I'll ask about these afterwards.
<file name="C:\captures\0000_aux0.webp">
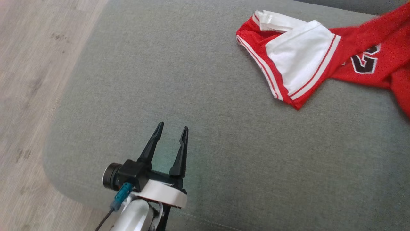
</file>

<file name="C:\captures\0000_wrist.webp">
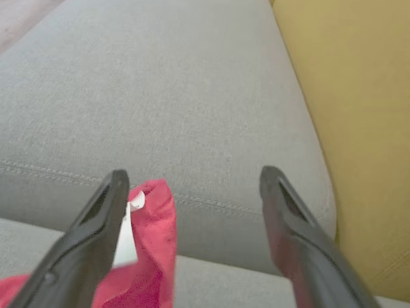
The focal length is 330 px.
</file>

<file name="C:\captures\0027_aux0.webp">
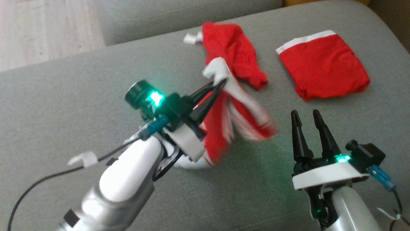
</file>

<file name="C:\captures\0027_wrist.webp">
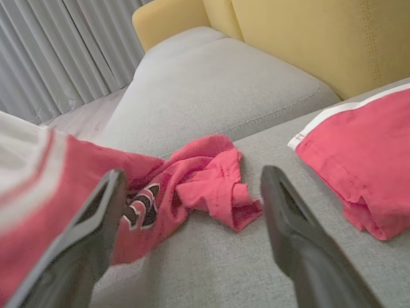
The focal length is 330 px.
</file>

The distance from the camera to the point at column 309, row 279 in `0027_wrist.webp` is 2.8 inches.
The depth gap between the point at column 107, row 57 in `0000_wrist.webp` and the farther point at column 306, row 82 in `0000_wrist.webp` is 8.2 inches.
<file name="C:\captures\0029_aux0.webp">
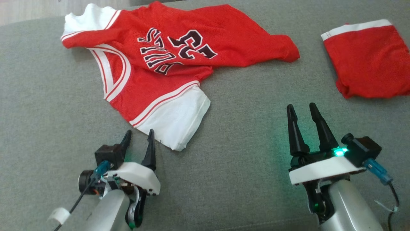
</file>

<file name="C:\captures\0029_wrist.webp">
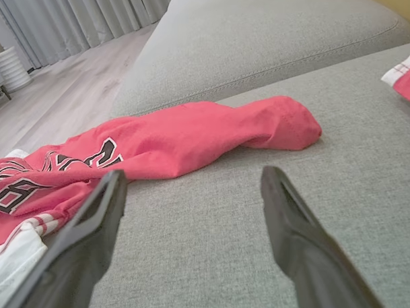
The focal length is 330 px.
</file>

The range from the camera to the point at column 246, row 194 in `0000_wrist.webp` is 16.2 inches.
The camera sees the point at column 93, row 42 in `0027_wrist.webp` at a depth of 136.5 inches.
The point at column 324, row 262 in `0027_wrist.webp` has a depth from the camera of 2.8 inches.
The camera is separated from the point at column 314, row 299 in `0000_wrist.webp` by 2.7 inches.
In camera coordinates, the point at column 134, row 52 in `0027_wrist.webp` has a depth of 139.8 inches.
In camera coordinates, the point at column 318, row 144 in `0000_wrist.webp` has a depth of 21.4 inches.
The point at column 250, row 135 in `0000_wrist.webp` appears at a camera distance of 18.8 inches.
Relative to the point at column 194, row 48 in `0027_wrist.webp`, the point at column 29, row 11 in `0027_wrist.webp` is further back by 70.2 inches.
